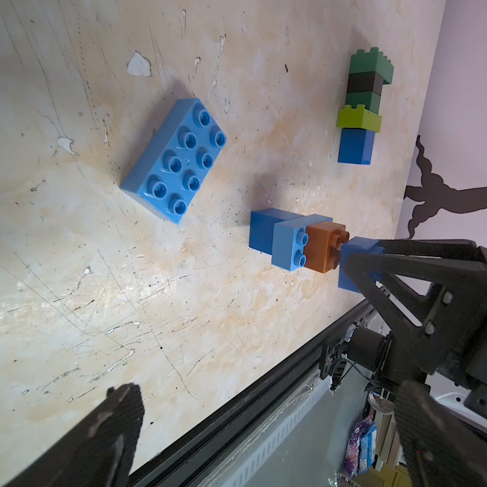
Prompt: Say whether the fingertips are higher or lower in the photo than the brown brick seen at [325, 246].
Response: lower

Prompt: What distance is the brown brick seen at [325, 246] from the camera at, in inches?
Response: 8.2

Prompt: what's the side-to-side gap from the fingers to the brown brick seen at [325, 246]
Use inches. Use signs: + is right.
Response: +1.8

